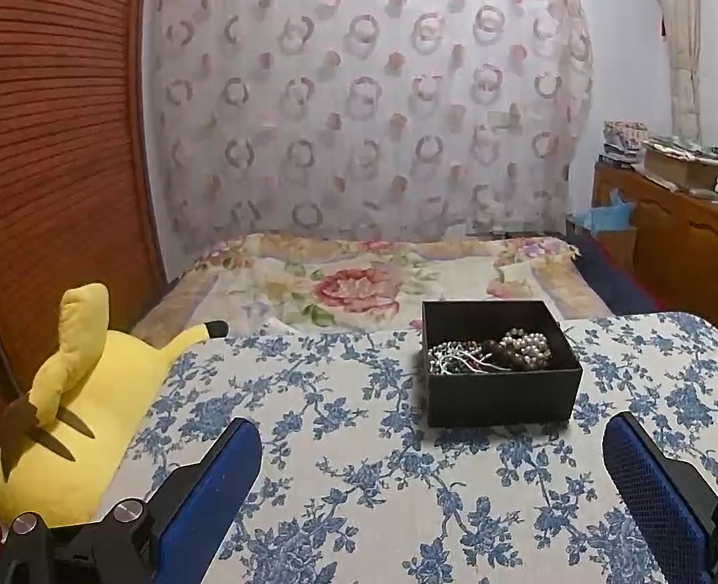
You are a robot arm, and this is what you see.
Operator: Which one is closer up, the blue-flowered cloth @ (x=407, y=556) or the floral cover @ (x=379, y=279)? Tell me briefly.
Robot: That's the blue-flowered cloth.
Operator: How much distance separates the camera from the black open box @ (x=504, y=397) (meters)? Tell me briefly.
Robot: About 0.32 m from the camera.
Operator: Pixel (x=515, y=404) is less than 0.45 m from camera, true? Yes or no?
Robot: yes
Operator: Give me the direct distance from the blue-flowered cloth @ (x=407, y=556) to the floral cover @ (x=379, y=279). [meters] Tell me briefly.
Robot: 1.09 m or so.
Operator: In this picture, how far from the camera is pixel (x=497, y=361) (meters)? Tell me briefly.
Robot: Close to 0.38 m.
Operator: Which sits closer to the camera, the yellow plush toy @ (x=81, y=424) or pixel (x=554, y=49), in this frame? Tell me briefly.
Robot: The yellow plush toy @ (x=81, y=424).
